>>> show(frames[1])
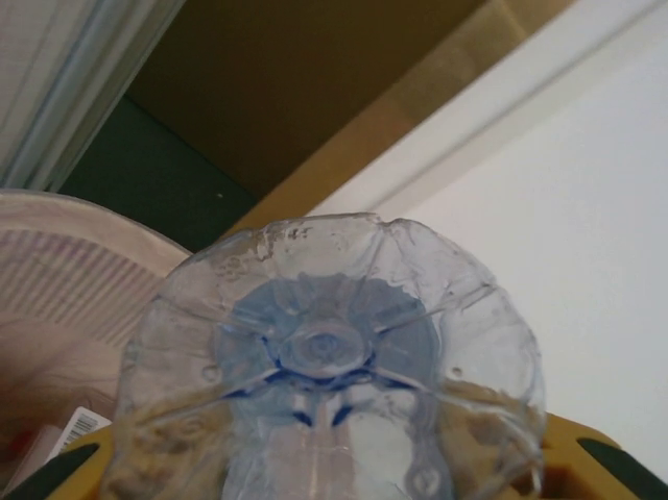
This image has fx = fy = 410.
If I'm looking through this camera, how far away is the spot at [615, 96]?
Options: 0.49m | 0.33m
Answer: 0.33m
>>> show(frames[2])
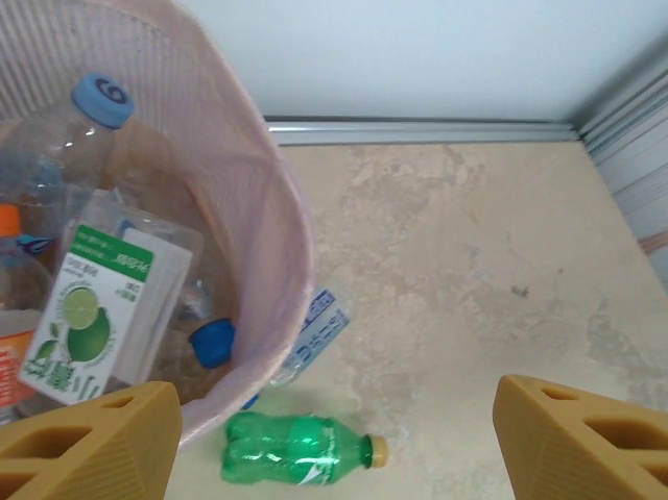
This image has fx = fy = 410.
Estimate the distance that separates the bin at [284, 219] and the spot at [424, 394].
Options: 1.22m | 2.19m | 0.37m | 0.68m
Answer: 0.37m
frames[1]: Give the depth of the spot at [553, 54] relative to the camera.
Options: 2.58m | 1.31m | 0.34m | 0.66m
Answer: 0.34m
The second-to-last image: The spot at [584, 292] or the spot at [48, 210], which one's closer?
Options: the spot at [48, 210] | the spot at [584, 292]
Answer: the spot at [48, 210]
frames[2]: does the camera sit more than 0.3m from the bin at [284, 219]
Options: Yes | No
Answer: No
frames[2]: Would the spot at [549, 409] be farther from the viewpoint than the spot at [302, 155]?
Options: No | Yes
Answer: No
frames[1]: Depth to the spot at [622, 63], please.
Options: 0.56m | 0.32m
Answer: 0.32m
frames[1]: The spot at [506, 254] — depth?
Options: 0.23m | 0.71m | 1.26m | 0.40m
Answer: 0.40m
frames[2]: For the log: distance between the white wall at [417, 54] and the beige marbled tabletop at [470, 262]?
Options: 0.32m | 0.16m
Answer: 0.32m
